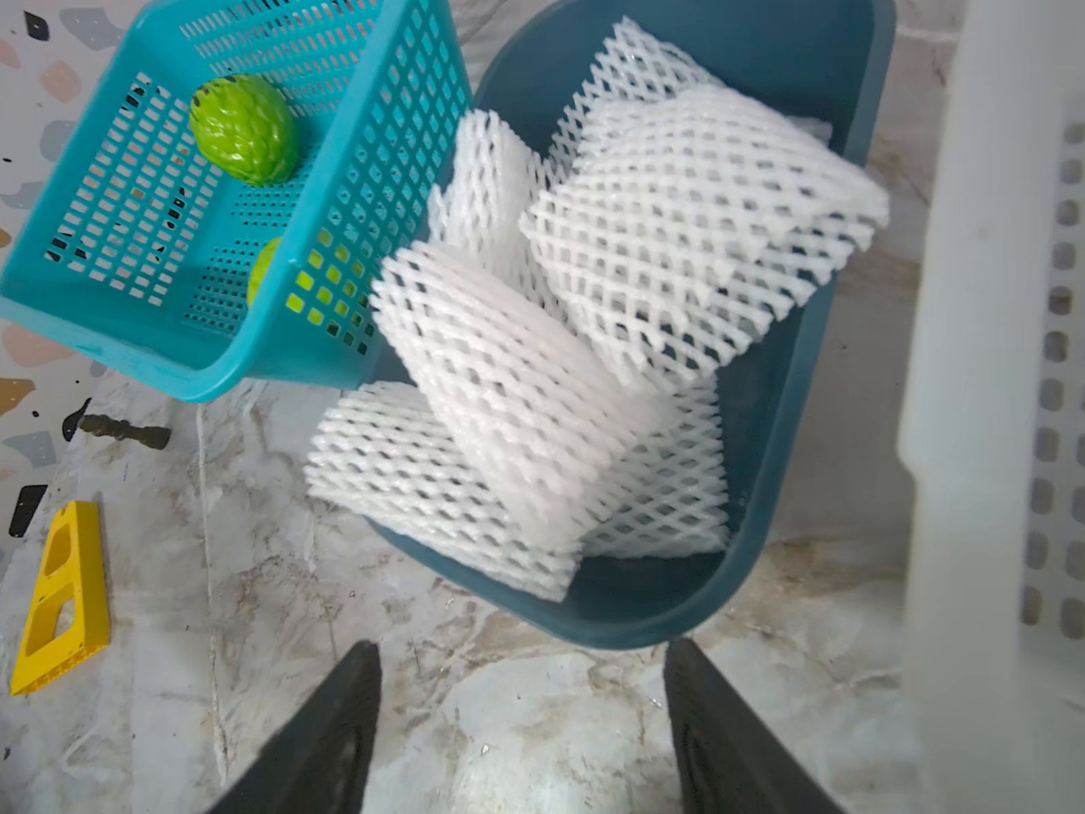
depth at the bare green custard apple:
34.1 centimeters
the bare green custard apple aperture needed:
7.1 centimeters
